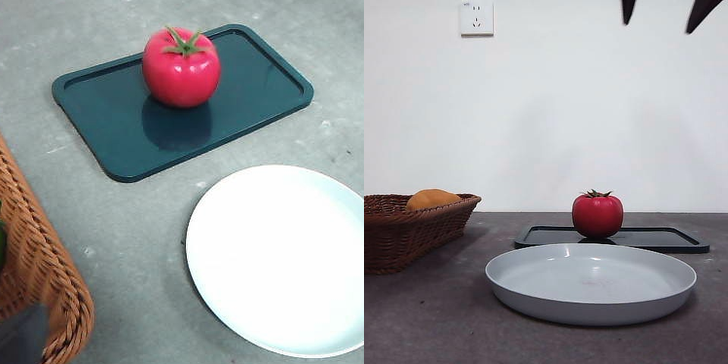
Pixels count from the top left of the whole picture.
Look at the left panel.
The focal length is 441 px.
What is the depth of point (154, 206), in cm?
41.1
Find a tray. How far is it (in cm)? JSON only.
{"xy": [265, 88], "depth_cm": 52.1}
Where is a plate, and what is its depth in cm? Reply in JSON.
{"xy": [215, 255], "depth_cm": 38.1}
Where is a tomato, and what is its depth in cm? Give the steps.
Pixel: (180, 68)
Endpoints: (181, 28), (181, 107)
Size in pixels = 107 - 28 = 79 px
Actual size ≈ 8.1 cm
Depth = focal length × actual size / size in pixels = 441 × 8.1 / 79 = 45.2 cm
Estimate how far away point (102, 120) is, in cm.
46.1
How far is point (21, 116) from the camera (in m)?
0.455
